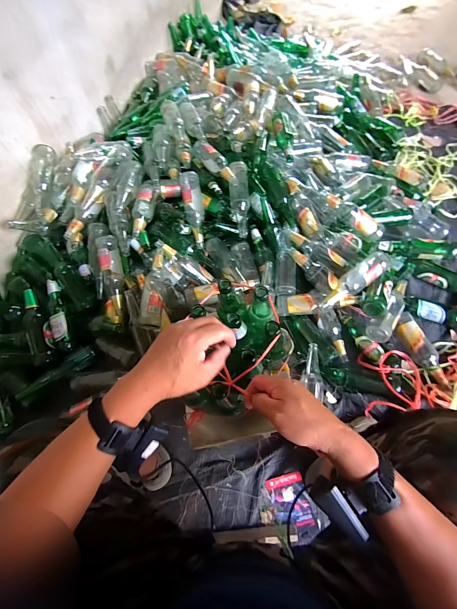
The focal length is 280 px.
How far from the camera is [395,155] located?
48.64 inches

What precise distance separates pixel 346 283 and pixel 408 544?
700mm

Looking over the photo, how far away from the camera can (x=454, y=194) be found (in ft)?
3.74

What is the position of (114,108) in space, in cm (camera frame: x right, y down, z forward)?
(-51.3, -88.8, 124.9)

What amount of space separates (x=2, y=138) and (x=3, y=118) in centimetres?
6.1

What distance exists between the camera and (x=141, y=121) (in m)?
1.16

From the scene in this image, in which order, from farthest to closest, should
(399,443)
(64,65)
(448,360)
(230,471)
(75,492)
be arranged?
(64,65) → (448,360) → (230,471) → (399,443) → (75,492)

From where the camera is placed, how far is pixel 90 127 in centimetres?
118.6

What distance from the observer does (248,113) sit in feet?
3.51

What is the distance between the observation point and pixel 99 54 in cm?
112.8

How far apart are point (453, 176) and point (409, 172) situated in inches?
9.48

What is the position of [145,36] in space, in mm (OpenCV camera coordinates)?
(-408, -1324, 1364)

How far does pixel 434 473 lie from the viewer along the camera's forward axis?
1.121 feet

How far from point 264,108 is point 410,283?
0.89 metres

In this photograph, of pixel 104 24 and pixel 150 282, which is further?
pixel 104 24

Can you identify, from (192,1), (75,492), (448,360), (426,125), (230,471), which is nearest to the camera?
(75,492)

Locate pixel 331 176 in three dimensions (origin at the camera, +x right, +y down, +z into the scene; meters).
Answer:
(0.417, -0.518, 1.122)

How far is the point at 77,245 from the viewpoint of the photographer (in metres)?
0.92

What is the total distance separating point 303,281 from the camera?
97.2cm

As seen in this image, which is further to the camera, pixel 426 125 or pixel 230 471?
pixel 426 125

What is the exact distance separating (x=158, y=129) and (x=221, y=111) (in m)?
0.27

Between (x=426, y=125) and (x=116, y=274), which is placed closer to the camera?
(x=116, y=274)

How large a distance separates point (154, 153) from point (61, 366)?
0.81 meters
